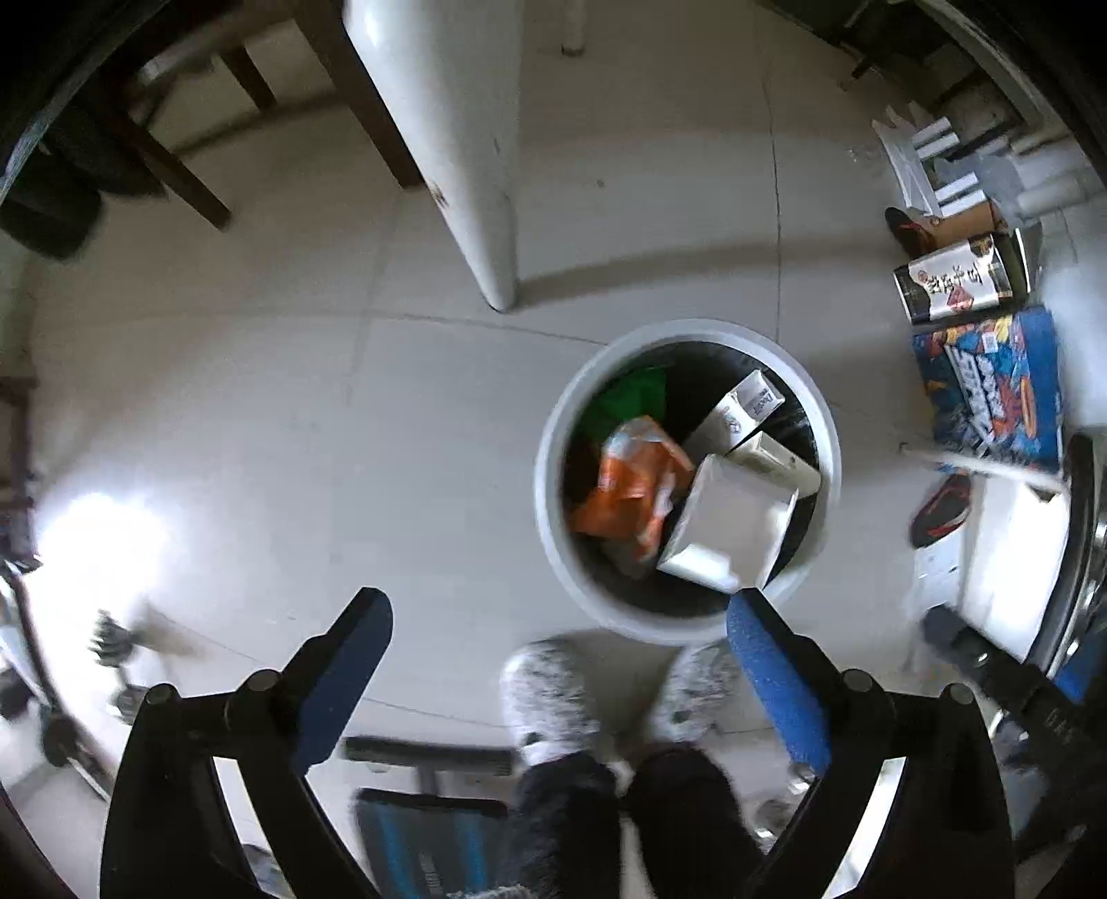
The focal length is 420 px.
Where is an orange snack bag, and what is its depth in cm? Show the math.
Location: (627, 485)
Edges: (610, 541), (663, 430)
Size in the image = √((663 - 610)² + (541 - 430)²) = 123 px
Actual size ≈ 10.0 cm
Distance from the camera = focal length · actual size / size in the image = 420 · 10.0 / 123 = 34.1 cm
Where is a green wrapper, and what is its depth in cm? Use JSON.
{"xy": [630, 402], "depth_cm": 36.0}
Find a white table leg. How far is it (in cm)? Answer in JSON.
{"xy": [457, 146], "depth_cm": 18.1}
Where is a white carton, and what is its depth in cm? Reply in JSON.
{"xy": [734, 533], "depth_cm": 29.9}
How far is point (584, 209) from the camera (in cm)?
57.1
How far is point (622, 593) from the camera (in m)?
0.33
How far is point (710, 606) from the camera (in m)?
0.33
